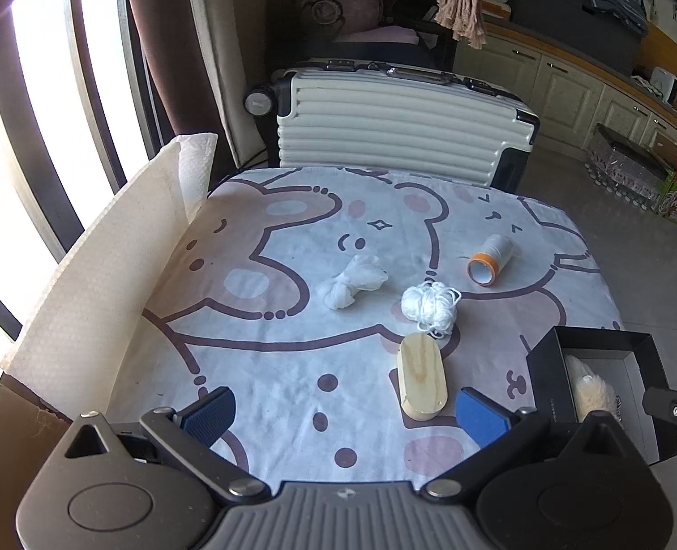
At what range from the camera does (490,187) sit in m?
0.587

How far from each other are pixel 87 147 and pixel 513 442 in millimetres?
589

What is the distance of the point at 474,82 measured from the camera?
553mm

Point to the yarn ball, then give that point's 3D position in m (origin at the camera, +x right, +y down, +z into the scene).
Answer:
[430,304], at (0.101, 0.032, 0.358)

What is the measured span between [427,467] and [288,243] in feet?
1.136

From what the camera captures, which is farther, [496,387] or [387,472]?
[496,387]

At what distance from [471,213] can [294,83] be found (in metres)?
0.378

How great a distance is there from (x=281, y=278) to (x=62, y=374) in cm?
29.5

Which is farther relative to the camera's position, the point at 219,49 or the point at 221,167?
the point at 221,167

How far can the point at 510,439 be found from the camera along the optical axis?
0.071 metres

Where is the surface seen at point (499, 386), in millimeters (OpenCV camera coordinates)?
(182, 122, 330)

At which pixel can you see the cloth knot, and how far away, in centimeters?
[351, 283], 38.5 centimeters

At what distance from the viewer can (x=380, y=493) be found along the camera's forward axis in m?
0.054

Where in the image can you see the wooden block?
(421, 376)

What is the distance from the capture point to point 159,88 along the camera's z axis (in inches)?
17.06

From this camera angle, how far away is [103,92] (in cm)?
39.1

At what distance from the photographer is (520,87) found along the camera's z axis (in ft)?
3.631

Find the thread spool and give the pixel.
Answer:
(490,260)

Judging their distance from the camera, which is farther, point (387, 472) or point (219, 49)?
point (219, 49)

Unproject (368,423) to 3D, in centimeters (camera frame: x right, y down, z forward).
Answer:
(2.9, 14.5, 30.4)

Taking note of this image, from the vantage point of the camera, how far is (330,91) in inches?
20.01
